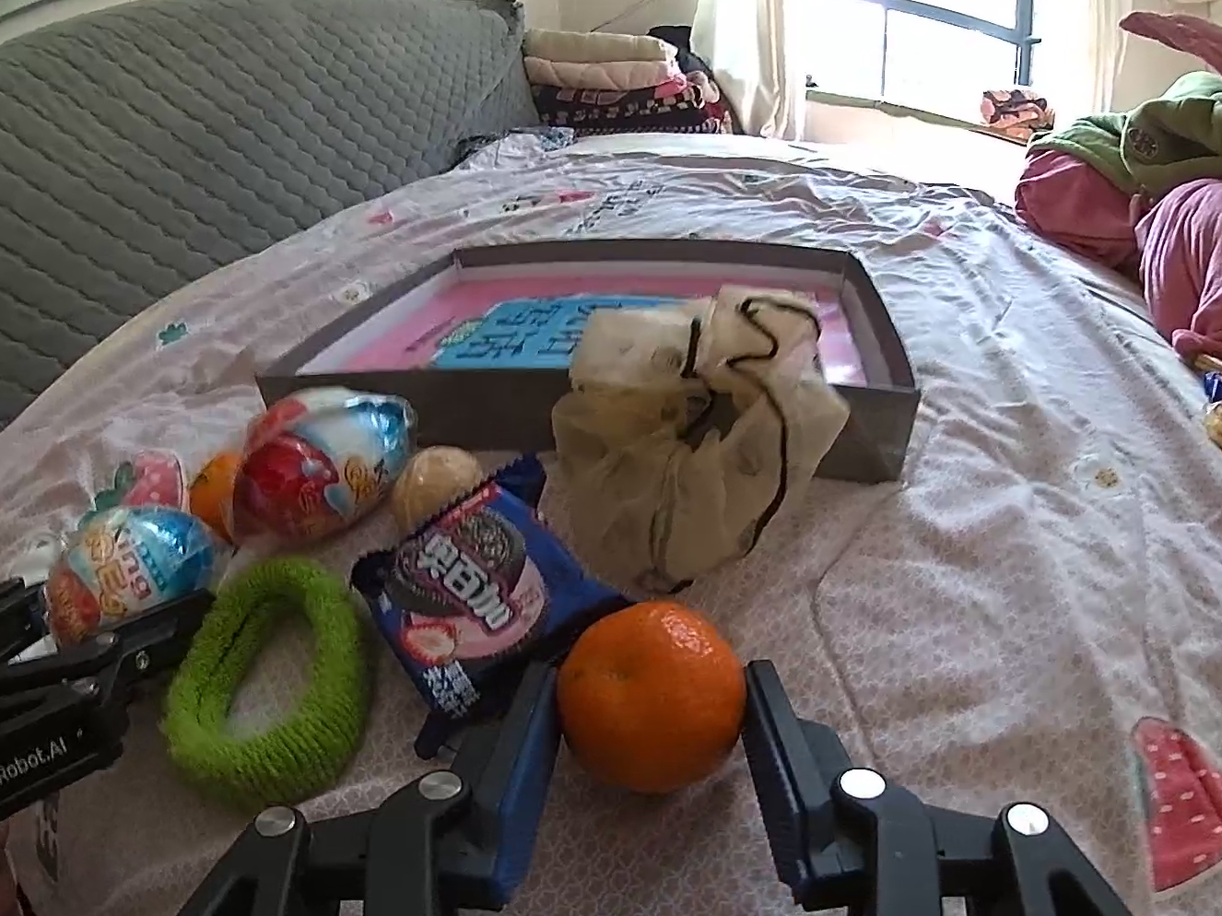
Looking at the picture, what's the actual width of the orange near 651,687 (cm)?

3.6 centimeters

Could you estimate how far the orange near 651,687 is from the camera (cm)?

9.9 centimeters

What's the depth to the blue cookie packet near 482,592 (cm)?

13.7 centimeters

